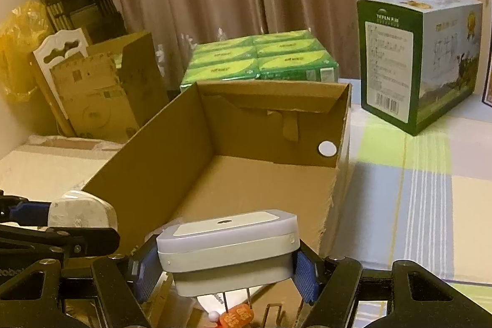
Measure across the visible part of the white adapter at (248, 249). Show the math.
Physical span ≈ 5.3 cm
Endpoints: (161, 264), (299, 241)
Span in pixels = sqrt((299 - 161)^2 + (264 - 241)^2) = 140 px
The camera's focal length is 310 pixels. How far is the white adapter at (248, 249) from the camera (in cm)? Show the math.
Distance from the camera = focal length * physical span / span in pixels = 310 * 5.3 / 140 = 11.7 cm
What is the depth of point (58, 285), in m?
0.07
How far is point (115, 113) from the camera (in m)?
1.16
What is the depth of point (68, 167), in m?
1.12
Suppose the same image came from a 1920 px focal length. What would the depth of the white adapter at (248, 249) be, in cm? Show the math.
Distance from the camera = focal length * physical span / span in pixels = 1920 * 5.3 / 140 = 72.7 cm
